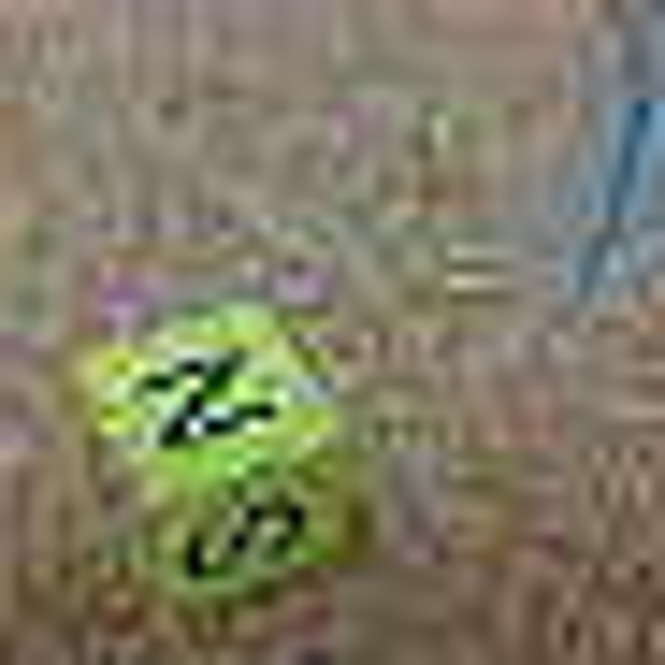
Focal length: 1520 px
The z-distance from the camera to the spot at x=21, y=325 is 13 inches.
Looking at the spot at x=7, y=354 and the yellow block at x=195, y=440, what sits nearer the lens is the yellow block at x=195, y=440.
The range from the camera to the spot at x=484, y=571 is 11 inches.
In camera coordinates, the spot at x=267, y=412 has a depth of 10 inches.
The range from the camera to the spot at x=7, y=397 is 12 inches.
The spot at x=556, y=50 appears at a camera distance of 16 inches.
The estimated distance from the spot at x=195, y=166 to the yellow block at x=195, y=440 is 5 inches.
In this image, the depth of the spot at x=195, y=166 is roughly 14 inches.
